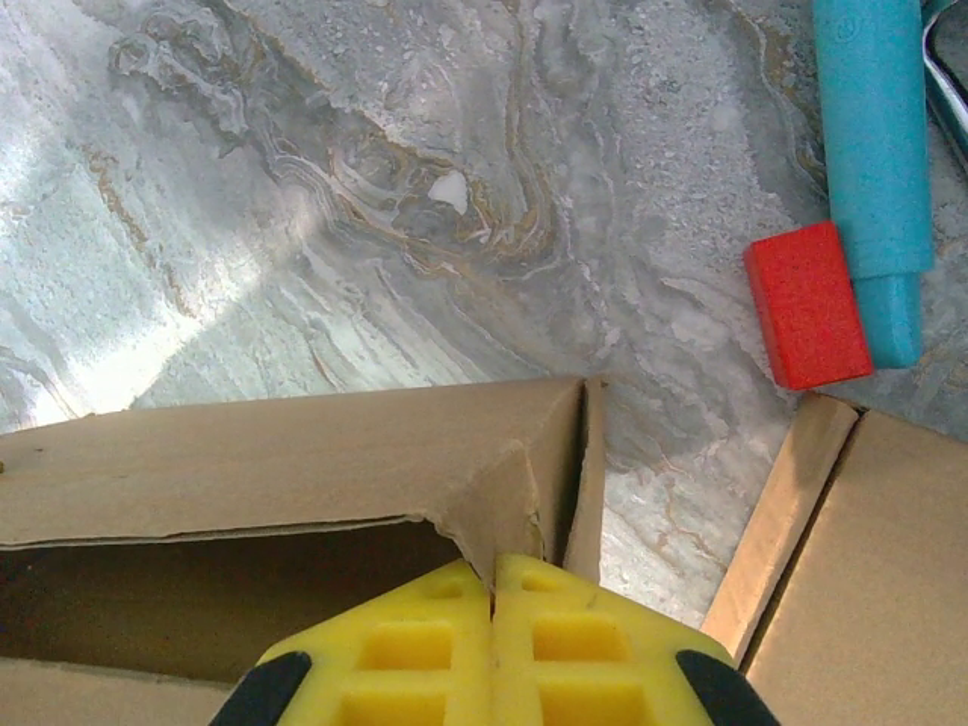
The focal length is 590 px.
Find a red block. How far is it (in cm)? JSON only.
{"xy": [797, 273], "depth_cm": 22.3}
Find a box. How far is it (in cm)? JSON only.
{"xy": [838, 608], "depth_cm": 20.0}
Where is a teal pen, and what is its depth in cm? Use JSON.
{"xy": [868, 38], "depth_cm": 21.1}
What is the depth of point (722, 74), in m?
0.254
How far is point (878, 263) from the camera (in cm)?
21.6
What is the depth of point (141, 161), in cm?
33.4
